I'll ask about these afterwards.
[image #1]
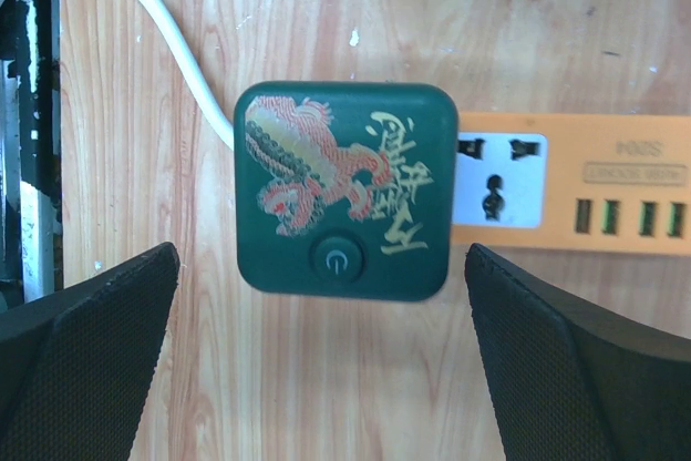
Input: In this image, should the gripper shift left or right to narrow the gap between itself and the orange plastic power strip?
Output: right
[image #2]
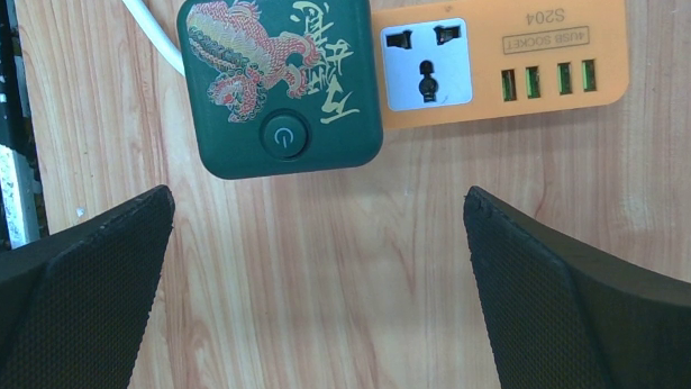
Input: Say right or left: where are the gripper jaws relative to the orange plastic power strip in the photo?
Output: left
